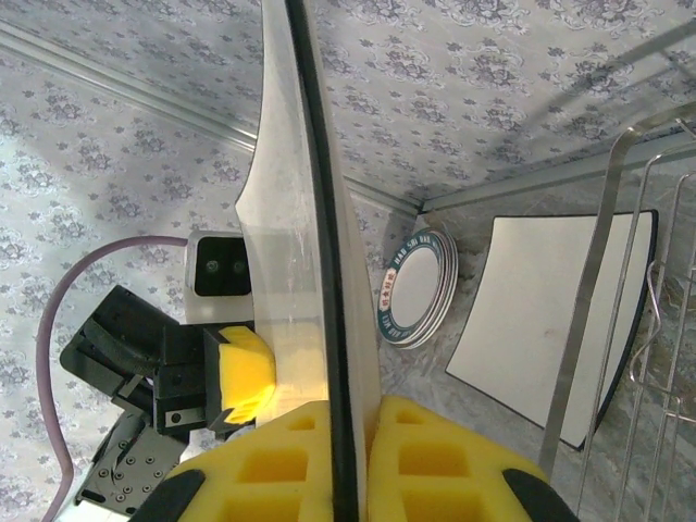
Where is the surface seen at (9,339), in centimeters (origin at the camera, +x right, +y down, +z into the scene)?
(-50.7, 11.7, 62.6)

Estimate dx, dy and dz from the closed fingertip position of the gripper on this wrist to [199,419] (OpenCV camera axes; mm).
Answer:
(-94, 62, 168)

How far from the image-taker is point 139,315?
326 millimetres

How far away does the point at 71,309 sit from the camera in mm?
654

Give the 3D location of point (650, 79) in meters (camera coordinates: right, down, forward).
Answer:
(0.252, -0.152, 0.352)

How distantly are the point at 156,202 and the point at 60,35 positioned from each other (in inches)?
10.35

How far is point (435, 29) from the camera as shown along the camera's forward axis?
14.59 inches

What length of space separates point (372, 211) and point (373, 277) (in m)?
0.13

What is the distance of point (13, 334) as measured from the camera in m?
0.63

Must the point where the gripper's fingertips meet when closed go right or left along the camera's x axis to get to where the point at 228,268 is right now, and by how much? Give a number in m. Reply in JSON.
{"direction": "left", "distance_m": 0.081}

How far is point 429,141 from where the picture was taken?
58.2 centimetres

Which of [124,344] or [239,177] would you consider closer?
[124,344]

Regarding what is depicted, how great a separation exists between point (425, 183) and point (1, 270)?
0.68 meters

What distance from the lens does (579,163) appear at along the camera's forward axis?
0.49 m

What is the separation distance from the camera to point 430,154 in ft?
2.05

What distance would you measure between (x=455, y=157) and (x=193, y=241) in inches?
17.18

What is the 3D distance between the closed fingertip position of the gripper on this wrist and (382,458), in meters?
0.03

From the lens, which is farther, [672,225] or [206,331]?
[672,225]

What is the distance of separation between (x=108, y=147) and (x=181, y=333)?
1.808 ft

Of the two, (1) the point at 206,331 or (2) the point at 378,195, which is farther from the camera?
(2) the point at 378,195

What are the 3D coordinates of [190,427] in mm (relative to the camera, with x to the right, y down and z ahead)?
(-99, 104, 265)

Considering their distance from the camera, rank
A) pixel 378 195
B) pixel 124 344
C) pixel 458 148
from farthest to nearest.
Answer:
pixel 378 195 > pixel 458 148 > pixel 124 344

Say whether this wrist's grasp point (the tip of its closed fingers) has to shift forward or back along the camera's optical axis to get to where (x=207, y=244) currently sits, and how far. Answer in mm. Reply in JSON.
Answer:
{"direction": "forward", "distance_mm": 181}

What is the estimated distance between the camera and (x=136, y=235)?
0.69m

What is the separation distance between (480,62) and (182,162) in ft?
1.70

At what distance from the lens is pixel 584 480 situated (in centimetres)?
35.6

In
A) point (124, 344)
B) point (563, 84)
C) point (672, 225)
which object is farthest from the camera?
point (563, 84)
